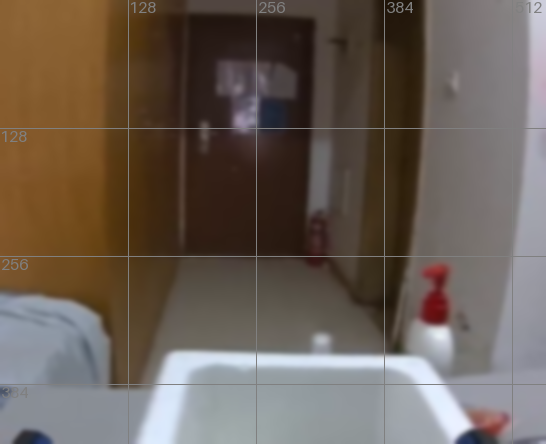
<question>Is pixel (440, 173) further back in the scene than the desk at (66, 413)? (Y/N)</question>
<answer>Y</answer>
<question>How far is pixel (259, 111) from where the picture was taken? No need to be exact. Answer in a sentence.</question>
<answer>From the viewpoint of this photo, pixel (259, 111) is 3.8 m away.</answer>
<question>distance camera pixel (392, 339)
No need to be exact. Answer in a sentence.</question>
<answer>From where the picture was taken, pixel (392, 339) is about 2.3 m away.</answer>
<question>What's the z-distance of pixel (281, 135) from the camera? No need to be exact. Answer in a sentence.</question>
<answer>The distance between the camera and pixel (281, 135) comes out to 3.9 m.</answer>
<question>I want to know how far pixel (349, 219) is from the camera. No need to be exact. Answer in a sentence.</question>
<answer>In this image, the depth of pixel (349, 219) is roughly 3.3 m.</answer>
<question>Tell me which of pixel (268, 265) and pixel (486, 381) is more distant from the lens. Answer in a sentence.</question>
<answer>Between pixel (268, 265) and pixel (486, 381), the more distant from the lens is pixel (268, 265).</answer>
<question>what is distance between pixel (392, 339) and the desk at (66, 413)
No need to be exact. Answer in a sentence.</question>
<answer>Going straight from pixel (392, 339) to the desk at (66, 413) covers 2.1 m.</answer>
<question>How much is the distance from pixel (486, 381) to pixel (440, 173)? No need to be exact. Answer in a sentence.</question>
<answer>The 3D distance between pixel (486, 381) and pixel (440, 173) comes to 1.5 m.</answer>
